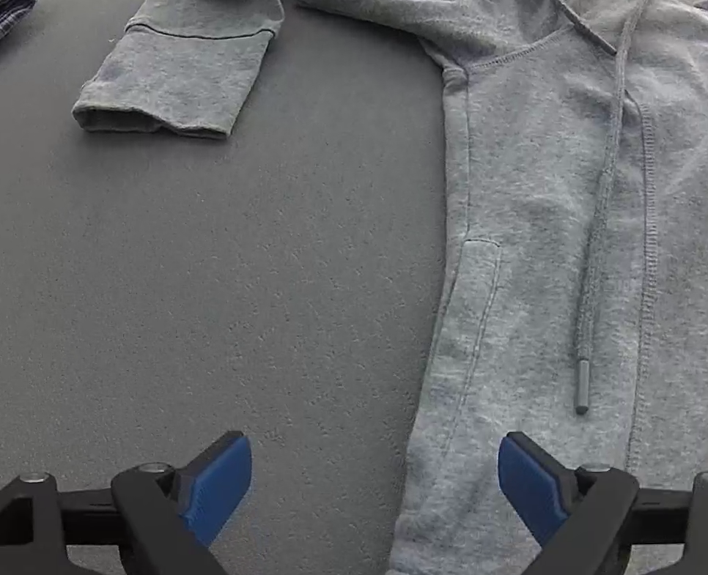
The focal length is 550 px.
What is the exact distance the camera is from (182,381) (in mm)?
203

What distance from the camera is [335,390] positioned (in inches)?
7.96

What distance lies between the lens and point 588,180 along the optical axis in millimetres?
239

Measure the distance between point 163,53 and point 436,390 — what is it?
0.241 meters

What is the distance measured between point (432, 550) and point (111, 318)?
157 millimetres

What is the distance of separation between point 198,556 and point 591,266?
0.198 metres

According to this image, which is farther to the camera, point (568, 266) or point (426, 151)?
point (426, 151)

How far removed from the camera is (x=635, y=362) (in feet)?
0.660

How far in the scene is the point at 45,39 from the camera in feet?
1.037

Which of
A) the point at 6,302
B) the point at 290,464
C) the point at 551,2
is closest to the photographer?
the point at 290,464

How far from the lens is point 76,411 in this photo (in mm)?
196

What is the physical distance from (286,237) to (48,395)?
122 mm

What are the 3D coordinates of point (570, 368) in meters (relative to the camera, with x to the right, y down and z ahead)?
(0.086, 0.032, 0.205)

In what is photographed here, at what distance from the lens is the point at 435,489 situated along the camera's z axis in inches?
7.26

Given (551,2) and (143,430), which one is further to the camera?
(551,2)

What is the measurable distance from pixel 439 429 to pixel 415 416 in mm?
10

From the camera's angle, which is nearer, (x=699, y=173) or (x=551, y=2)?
(x=699, y=173)

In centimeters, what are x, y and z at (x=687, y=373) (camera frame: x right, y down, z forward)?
(13.8, 3.4, 19.5)

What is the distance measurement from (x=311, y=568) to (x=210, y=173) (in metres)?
0.179

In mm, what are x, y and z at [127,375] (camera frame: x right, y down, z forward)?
(-90, 34, 204)

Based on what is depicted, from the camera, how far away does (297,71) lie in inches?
11.28

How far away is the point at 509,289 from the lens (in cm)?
22.1

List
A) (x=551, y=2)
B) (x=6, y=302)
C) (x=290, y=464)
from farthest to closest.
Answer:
(x=551, y=2)
(x=6, y=302)
(x=290, y=464)
